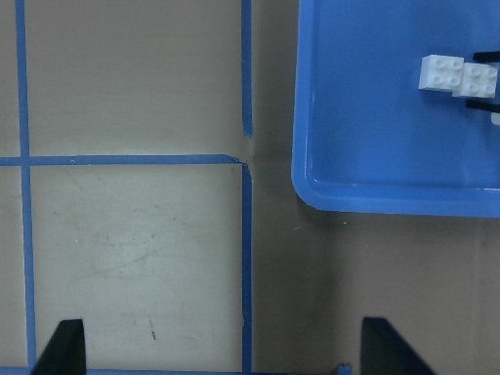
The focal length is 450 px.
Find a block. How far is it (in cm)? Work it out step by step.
Pixel: (442, 71)
Edges: (439, 89), (443, 55)
Size in pixels = sqrt((443 - 439)**2 + (89 - 55)**2) = 34 px
True size ~ 3.3 cm
Depth = focal length * true size / size in pixels = 450 * 3.3 / 34 = 43.7 cm
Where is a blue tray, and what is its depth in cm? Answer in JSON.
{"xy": [384, 146], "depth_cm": 47.0}
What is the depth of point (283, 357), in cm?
49.3
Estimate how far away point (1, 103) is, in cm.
49.5
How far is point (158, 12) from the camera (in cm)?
47.7
